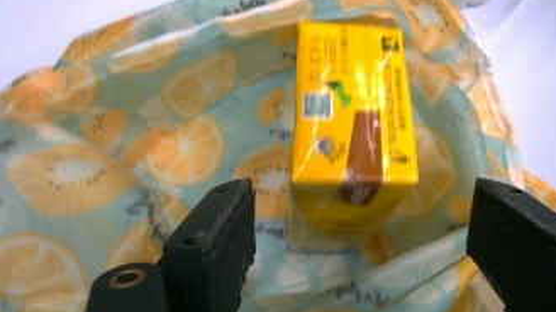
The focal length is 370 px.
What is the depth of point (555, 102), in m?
0.268
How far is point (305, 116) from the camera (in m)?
0.118
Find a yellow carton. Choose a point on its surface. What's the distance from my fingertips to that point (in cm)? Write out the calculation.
Where the fingertips would meet: at (362, 205), depth ~ 11.4 cm
Yellow carton: at (353, 163), depth ~ 11.4 cm
Ahead = object depth - fingertip depth = 11.4 - 11.4 = 0.0 cm
Right of the fingertips ~ -0.3 cm
Down from the fingertips ~ -1.3 cm
Straight-line distance = sqrt(ahead**2 + right**2 + down**2) = sqrt(0.0**2 + (-0.3)**2 + (-1.3)**2) = 1.3 cm
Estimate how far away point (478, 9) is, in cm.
29.4
